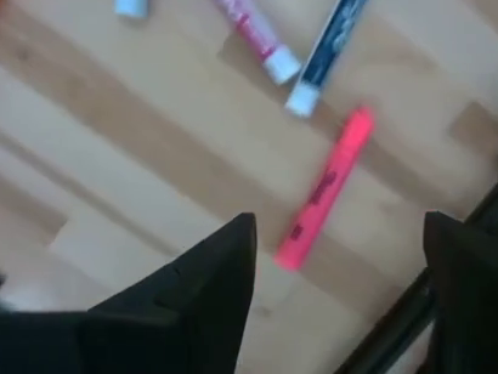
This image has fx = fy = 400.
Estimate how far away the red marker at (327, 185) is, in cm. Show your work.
Physical size ≈ 12.1 cm
Endpoints: (285, 267), (368, 110)
Apparent size = √((368 - 285)² + (267 - 110)²) = 178 px
Distance = focal length × physical size / apparent size = 400 × 12.1 / 178 = 27.2 cm
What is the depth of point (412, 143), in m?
0.277
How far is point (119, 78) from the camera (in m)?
0.252
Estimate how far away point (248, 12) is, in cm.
23.6
